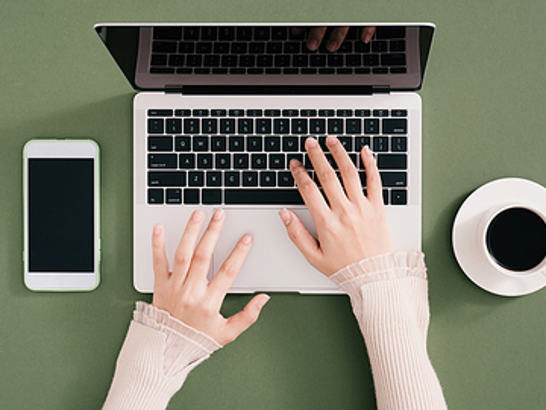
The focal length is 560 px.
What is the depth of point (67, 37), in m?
0.616
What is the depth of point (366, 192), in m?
0.582
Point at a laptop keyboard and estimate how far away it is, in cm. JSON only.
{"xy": [263, 152], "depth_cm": 58.2}
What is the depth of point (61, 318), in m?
0.609
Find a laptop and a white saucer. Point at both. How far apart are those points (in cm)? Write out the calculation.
Laptop: pixel (263, 126), depth ≈ 58.3 cm
White saucer: pixel (475, 243), depth ≈ 58.3 cm
Gap across the image ≈ 25.4 cm
Depth gap = 58.3 - 58.3 = 0.0 cm
Total distance = √(gap across the image² + depth gap²) = √(25.4² + 0.0²) = 25.4 cm
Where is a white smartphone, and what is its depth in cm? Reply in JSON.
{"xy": [61, 214], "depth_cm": 60.2}
